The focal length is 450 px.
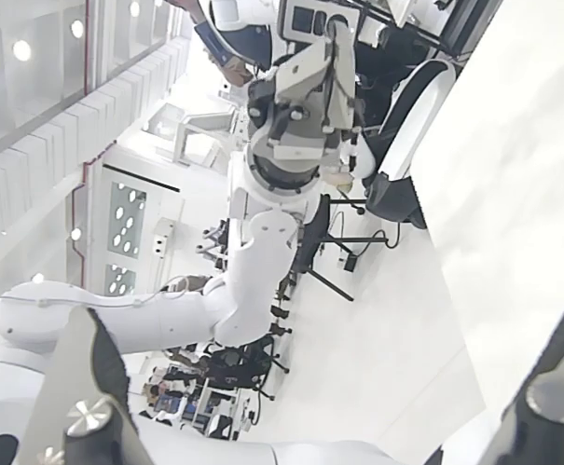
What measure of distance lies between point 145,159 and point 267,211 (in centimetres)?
556.6

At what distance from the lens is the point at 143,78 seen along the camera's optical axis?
19.482ft

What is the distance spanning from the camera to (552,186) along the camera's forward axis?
32.6 centimetres

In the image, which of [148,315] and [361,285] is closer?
[148,315]

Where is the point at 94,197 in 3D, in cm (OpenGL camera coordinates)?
(-235.0, 39.8, -580.9)

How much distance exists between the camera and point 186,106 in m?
6.132

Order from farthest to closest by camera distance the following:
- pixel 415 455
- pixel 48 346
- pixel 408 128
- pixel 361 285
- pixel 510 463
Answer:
pixel 361 285, pixel 408 128, pixel 415 455, pixel 48 346, pixel 510 463

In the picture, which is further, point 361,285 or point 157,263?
point 157,263

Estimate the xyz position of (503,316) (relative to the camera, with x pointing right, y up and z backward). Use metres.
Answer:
(0.186, -0.070, -0.323)

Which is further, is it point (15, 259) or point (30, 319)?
point (15, 259)

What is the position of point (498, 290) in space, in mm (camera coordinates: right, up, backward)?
(190, -51, -342)

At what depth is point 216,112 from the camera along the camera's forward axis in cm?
585.7

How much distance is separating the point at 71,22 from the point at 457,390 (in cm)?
574.1

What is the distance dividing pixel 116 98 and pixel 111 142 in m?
0.540

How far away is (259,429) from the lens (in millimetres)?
4437

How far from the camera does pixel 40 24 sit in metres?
5.006

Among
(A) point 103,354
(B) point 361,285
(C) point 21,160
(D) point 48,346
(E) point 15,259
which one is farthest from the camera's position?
(E) point 15,259

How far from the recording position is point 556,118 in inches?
13.90

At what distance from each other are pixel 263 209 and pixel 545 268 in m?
0.263

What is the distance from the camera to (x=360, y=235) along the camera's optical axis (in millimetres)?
3212

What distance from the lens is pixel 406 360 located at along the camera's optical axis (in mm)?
1902

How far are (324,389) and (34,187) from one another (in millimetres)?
3933

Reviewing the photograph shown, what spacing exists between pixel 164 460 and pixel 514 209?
43.2 centimetres
